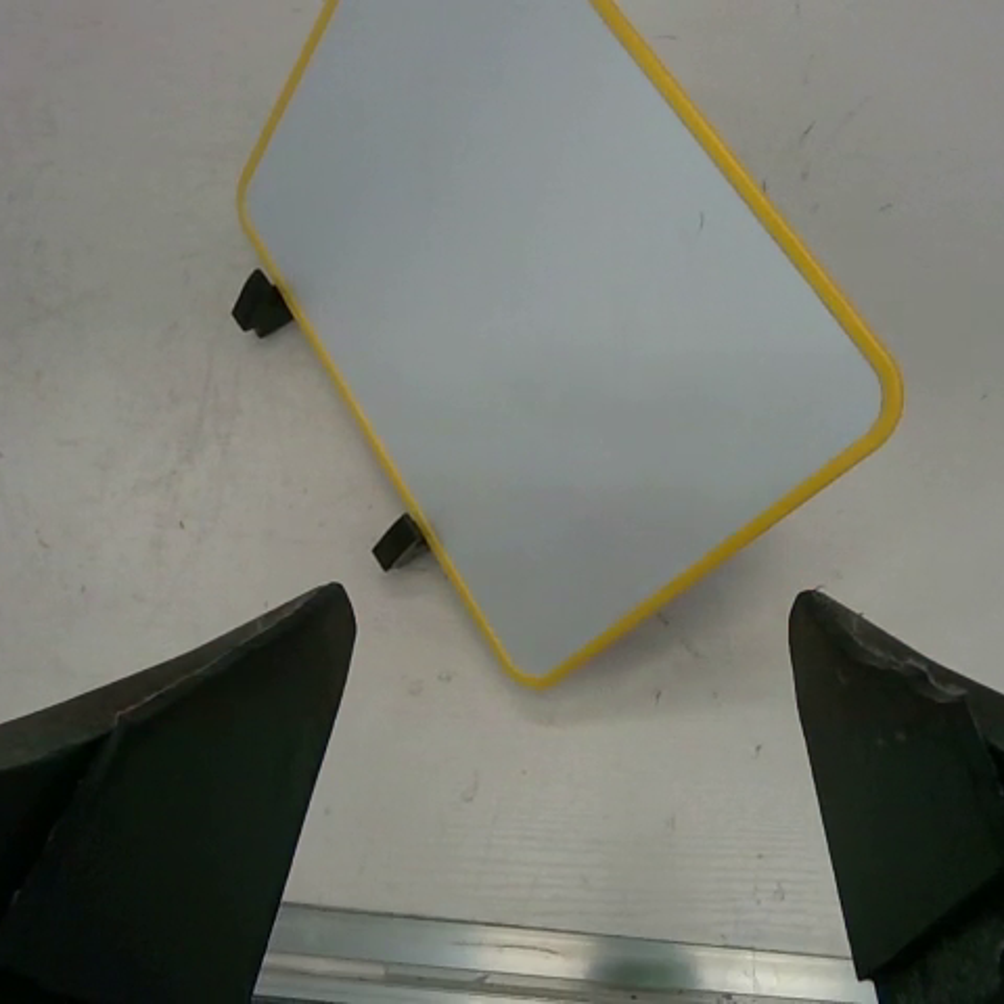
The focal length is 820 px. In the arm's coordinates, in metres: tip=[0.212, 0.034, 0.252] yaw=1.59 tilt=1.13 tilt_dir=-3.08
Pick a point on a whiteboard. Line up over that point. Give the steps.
Whiteboard: pixel (599, 367)
Going straight down, the gripper lands at: (625, 672)
Error right in the image: about -0.006 m
Error up in the image: about 0.107 m
Image right, in the arm's axes = (cos(yaw), sin(yaw)) = (cos(1.59), sin(1.59)) = (-0.019, 1.000)
Image up, in the arm's axes = (-sin(yaw), cos(yaw)) = (-1.000, -0.019)
Move = error right * image right + error up * image up = -0.006 * (-0.019, 1.000) + 0.107 * (-1.000, -0.019) = (-0.107, -0.008) m
New position = tip + move = (0.212, 0.034) + (-0.107, -0.008) = (0.105, 0.026) m
Distance to move = sqrt((-0.107)^2 + (-0.008)^2) = 0.107 m
Lined up to begin with (within 0.02 m)? 0.107 >= 0.02, so no
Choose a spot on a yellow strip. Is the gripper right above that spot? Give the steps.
Yellow strip: pixel (892, 392)
Going straight down, the gripper lands at: (625, 672)
Error right in the image: about 0.086 m
Error up in the image: about 0.076 m
Image right, in the arm's axes = (cos(yaw), sin(yaw)) = (cos(1.59), sin(1.59)) = (-0.019, 1.000)
Image up, in the arm's axes = (-sin(yaw), cos(yaw)) = (-1.000, -0.019)
Move = error right * image right + error up * image up = 0.086 * (-0.019, 1.000) + 0.076 * (-1.000, -0.019) = (-0.078, 0.085) m
New position = tip + move = (0.212, 0.034) + (-0.078, 0.085) = (0.134, 0.119) m
Distance to move = sqrt((-0.078)^2 + 0.085^2) = 0.115 m
Lined up (within 0.02 m)? 0.115 >= 0.02, so no
